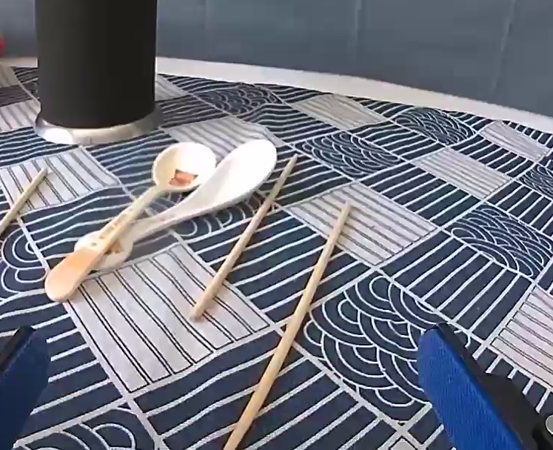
1. Who is nearer to the camera, the point at column 525, row 56 or the point at column 151, row 231?
A: the point at column 151, row 231
B: the point at column 525, row 56
A
2. what is distance between the point at column 283, row 111 and the point at column 468, row 182
A: 196 mm
B: 372 mm
A
3. How far is the point at column 151, row 231 away from the point at column 525, row 56?
A: 1023 mm
B: 540 mm
B
